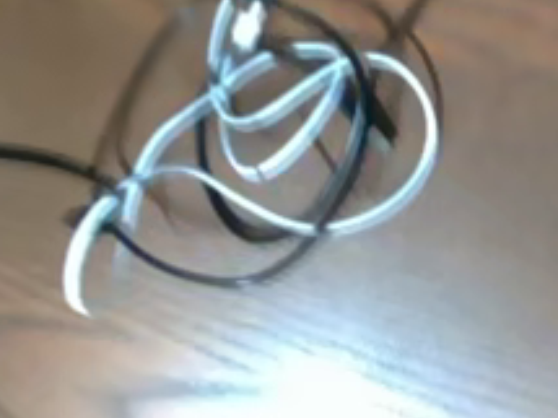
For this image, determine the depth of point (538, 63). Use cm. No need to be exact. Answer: 40 cm.
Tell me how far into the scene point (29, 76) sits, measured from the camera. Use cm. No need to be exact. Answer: About 48 cm from the camera.
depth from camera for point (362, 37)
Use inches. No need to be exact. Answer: Point (362, 37) sits about 17 in away.
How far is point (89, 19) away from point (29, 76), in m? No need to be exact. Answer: About 0.05 m apart.
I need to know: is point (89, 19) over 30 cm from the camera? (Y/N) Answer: Y
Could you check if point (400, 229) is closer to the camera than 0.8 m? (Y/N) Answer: Y
